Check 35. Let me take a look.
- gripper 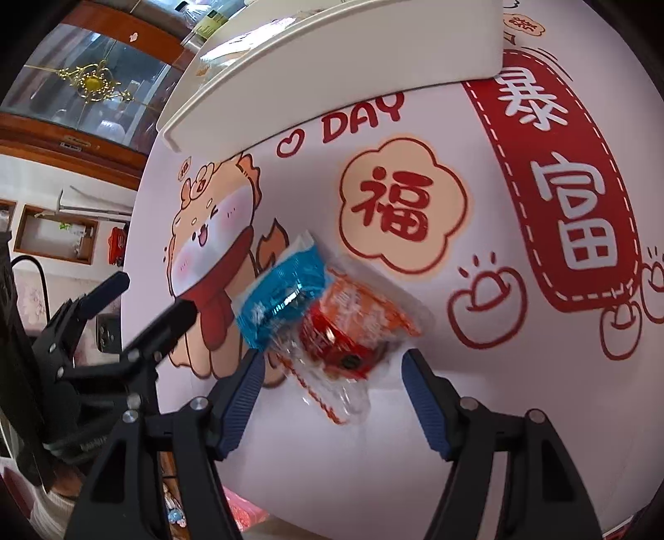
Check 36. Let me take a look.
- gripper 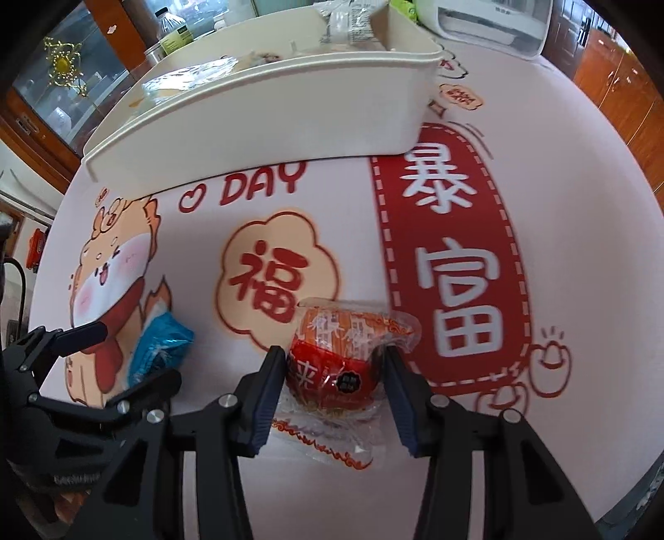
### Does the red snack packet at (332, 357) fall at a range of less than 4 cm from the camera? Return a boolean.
false

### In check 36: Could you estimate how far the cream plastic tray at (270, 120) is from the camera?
13.1 cm

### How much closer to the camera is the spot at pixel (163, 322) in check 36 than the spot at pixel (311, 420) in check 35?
2.1 cm

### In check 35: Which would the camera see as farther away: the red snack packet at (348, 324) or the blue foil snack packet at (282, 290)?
the blue foil snack packet

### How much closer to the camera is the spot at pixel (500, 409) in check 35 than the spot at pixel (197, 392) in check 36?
3.5 cm

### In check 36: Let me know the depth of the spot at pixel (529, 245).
13.5 cm

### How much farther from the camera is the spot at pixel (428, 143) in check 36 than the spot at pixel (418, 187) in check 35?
3.4 cm

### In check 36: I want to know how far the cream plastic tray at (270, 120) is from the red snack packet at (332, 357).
14.1 cm

